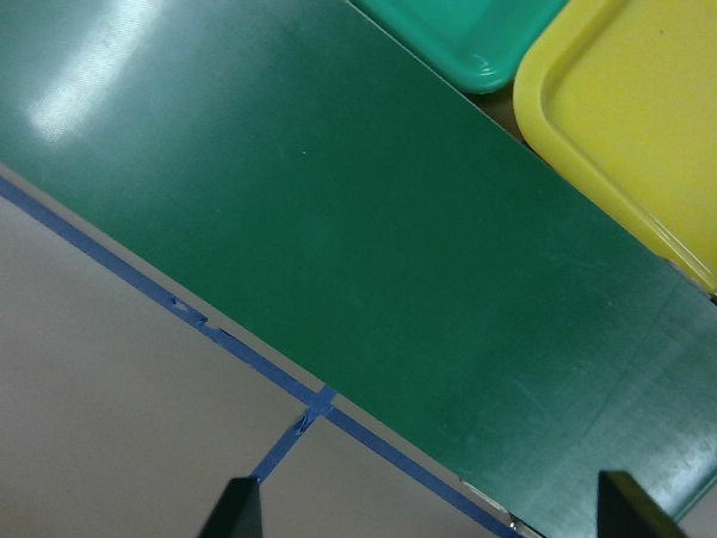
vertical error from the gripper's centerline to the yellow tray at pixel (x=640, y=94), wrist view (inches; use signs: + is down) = -5.8
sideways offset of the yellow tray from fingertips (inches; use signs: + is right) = 5.2
